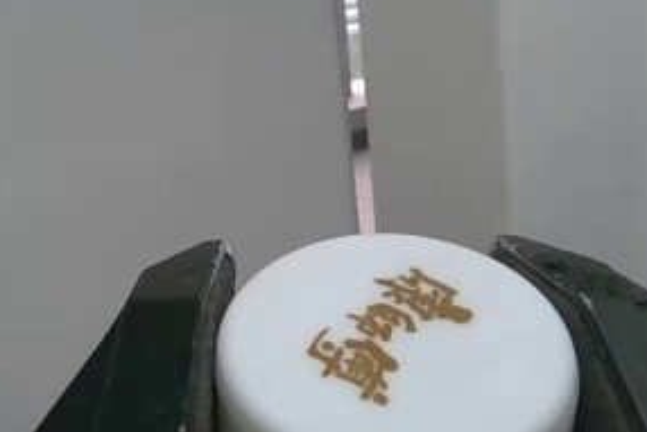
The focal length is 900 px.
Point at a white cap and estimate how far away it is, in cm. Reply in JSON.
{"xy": [401, 376], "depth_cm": 7.3}
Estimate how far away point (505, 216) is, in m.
0.96
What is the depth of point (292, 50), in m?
0.98
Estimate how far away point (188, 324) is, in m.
0.08
